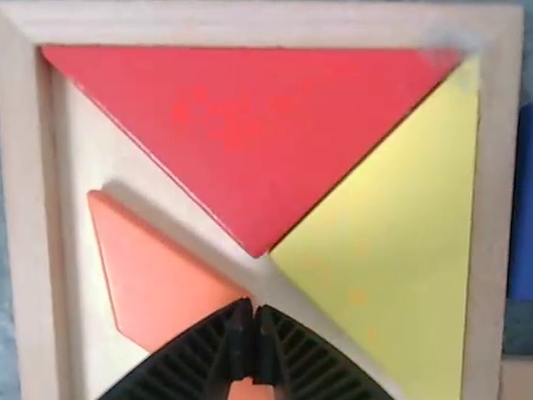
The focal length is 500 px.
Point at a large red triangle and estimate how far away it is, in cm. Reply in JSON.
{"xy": [256, 126], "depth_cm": 11.7}
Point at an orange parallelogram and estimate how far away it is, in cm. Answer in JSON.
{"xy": [150, 277], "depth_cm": 12.7}
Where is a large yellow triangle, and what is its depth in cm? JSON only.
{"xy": [401, 273], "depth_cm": 12.5}
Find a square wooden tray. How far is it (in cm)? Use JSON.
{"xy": [17, 249], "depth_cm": 12.2}
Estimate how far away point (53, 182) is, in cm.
12.3
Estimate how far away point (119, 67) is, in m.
0.115
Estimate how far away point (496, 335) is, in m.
0.130
